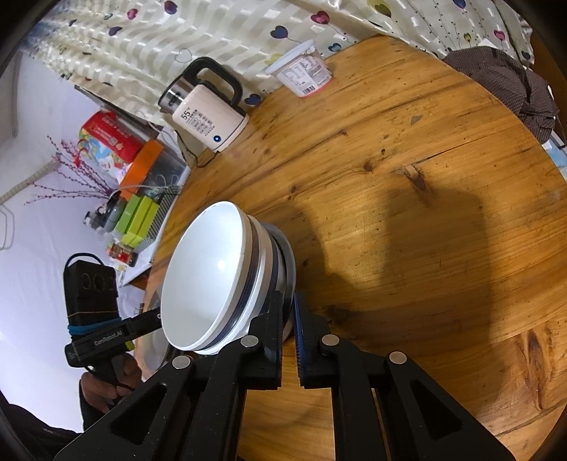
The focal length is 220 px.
point column 237, row 370 distance from lens	6.2 centimetres
point column 280, row 325 distance from lens	9.1 centimetres
point column 132, row 138 depth	68.1 centimetres
distance camera to point column 153, row 230	65.1 centimetres
closest between point column 262, row 316 and point column 286, row 206	point column 262, row 316
